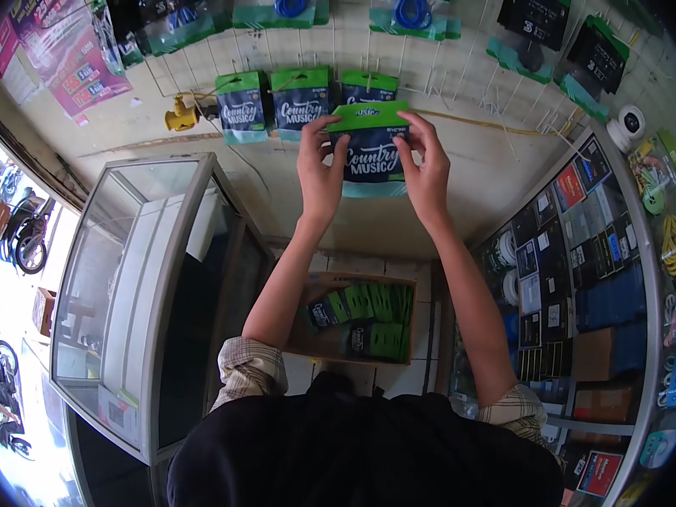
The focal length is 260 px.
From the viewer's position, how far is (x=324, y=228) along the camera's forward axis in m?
0.33

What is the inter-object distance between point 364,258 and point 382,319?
681mm

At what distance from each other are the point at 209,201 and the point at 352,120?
0.54 metres

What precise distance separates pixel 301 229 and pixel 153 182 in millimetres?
903

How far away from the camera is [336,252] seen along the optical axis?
1365 millimetres

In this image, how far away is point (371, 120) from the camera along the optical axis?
0.28 m

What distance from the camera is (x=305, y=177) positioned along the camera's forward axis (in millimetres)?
295

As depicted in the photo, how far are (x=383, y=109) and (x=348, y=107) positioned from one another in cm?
4.2

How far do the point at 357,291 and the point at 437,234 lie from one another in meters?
0.49

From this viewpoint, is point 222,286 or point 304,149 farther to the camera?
point 222,286

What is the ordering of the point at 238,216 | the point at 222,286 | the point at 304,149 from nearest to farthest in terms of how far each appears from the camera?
the point at 304,149, the point at 222,286, the point at 238,216

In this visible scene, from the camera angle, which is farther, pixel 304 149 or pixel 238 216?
pixel 238 216

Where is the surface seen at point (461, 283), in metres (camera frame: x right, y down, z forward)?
(0.160, 0.040, 0.308)

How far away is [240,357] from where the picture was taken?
0.936 ft

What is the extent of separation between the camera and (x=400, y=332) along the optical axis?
68.3cm

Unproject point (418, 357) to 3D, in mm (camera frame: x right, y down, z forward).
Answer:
(416, 540, 1223)

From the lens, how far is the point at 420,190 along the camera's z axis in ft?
0.96

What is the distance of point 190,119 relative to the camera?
0.49 meters

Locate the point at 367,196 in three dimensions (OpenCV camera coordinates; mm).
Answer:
(45, -86, 382)

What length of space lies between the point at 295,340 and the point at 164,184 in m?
0.77

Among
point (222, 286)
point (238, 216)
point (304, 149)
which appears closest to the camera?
point (304, 149)

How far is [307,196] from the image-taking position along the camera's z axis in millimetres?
312
